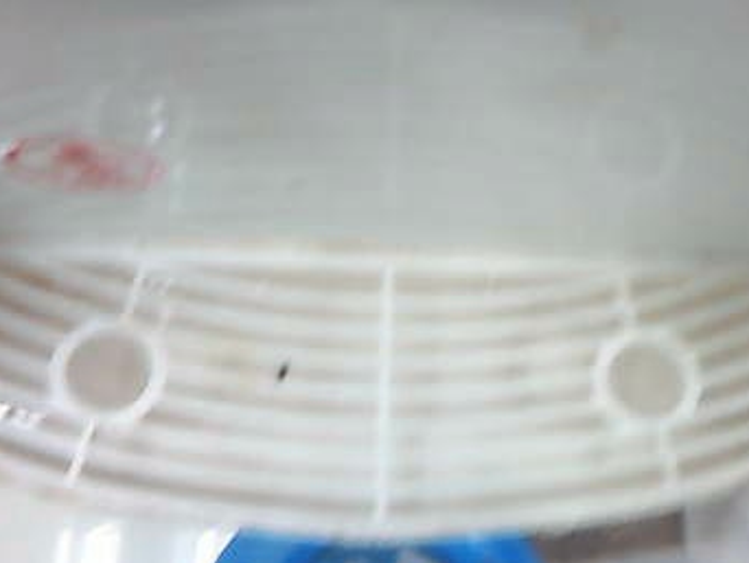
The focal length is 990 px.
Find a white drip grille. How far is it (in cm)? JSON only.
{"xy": [305, 393], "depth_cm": 22.1}
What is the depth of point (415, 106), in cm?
15.2
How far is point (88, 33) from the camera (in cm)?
13.0
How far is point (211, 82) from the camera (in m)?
0.144
